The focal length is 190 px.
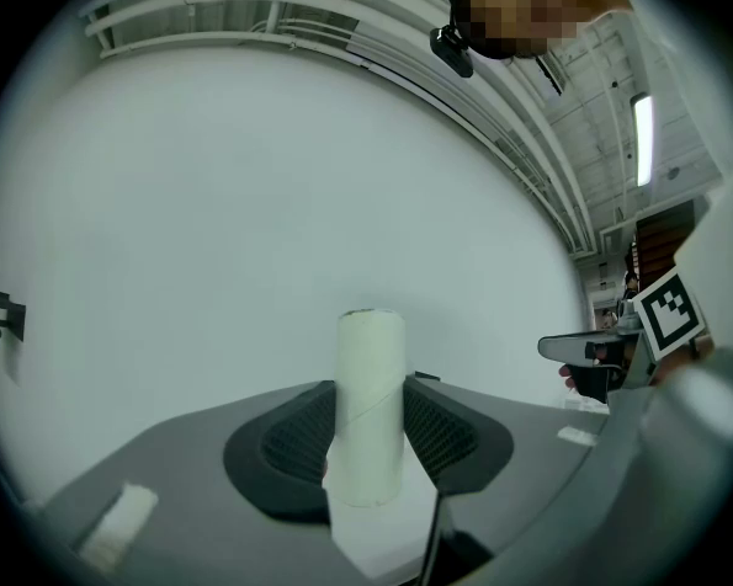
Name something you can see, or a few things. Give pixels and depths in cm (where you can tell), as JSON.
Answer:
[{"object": "cardboard tube", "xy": [371, 406], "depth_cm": 9.9}, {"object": "ceiling lamp", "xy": [643, 123]}]

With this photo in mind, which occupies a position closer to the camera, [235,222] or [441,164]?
[235,222]

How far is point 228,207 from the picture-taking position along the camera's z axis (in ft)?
1.087

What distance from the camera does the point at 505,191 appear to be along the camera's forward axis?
1031 millimetres

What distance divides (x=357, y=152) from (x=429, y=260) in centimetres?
41.7

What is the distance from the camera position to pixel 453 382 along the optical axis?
488mm

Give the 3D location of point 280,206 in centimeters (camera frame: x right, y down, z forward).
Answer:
(-19.8, -19.8, 37.9)

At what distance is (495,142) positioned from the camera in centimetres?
110.8

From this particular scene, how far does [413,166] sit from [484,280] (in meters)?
0.511

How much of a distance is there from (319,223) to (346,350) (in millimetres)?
372

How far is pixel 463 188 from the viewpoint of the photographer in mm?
733

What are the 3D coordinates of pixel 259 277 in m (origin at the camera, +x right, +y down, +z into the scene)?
(-0.213, -0.030, 0.341)

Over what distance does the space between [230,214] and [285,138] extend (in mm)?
292

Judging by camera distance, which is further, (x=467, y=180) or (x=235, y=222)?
(x=467, y=180)

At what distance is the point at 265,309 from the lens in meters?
0.337

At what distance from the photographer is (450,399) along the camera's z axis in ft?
0.252

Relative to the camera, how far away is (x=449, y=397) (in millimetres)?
79

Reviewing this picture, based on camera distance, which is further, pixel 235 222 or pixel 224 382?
pixel 235 222
